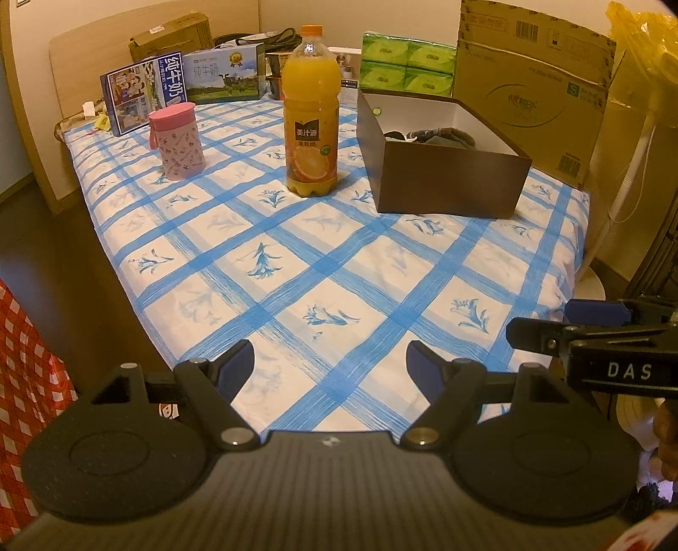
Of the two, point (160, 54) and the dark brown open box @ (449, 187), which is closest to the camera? dark brown open box @ (449, 187)
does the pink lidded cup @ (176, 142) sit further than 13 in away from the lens yes
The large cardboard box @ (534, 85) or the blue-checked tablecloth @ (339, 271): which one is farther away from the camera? large cardboard box
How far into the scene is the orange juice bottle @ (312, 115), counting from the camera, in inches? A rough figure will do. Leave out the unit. 16
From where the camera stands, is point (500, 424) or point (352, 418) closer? point (500, 424)
